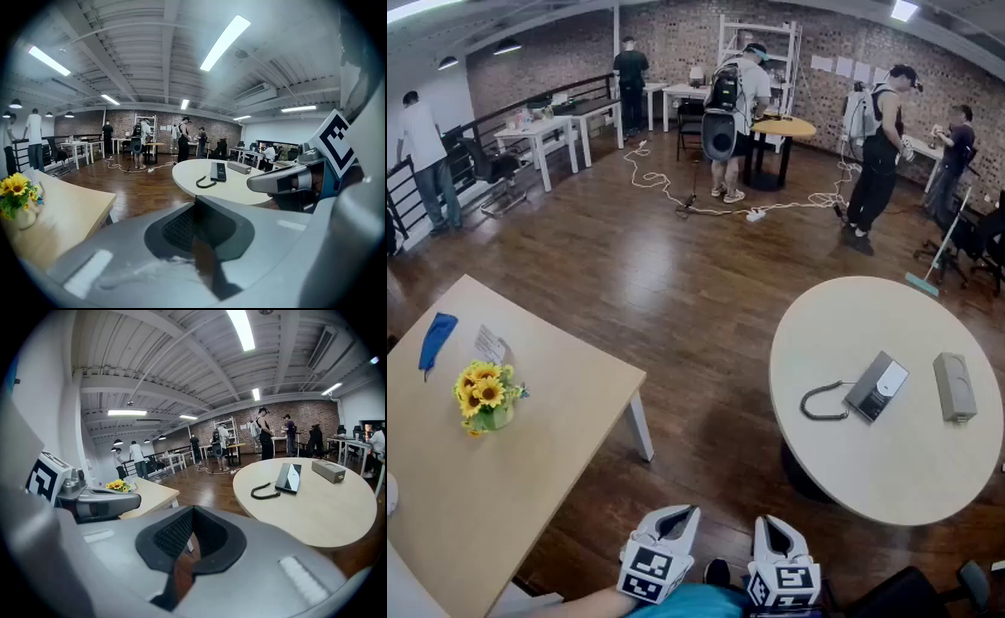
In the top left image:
- measured depth of the telephone located at <217, 172>: 68 cm
- farther object (pixel <124, 155> | pixel <255, 190>): pixel <124, 155>
- real distance pixel <242, 141> to the telephone located at <217, 172>: 514 cm
- lens-to-pixel <245, 104> distance: 322 cm
- less depth (pixel <266, 164> vs pixel <242, 141>): pixel <266, 164>
- pixel <138, 186> camera range: 161 cm
- pixel <138, 186> distance from pixel <266, 164>: 367 cm
